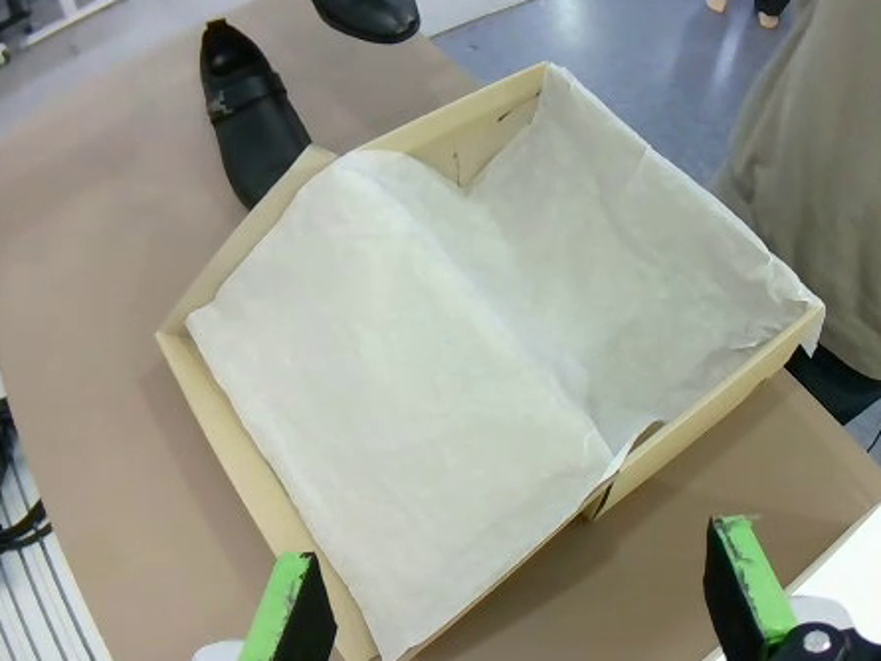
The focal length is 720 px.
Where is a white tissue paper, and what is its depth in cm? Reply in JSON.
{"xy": [444, 357], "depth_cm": 47.7}
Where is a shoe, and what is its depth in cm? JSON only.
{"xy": [264, 135], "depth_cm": 64.9}
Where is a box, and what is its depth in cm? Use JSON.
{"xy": [456, 139], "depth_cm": 61.9}
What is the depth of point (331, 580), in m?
0.484
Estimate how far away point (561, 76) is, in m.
0.616
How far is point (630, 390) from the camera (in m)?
0.585
